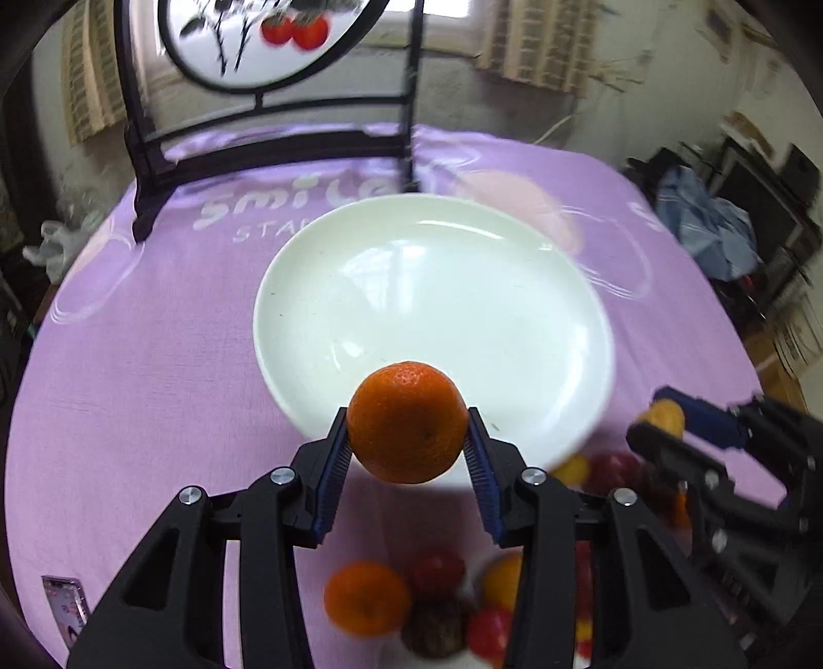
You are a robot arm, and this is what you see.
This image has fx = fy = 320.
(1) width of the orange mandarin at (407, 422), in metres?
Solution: 0.042 meters
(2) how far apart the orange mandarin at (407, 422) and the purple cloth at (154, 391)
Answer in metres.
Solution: 0.204 meters
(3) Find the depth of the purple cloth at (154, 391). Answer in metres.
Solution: 0.178 meters
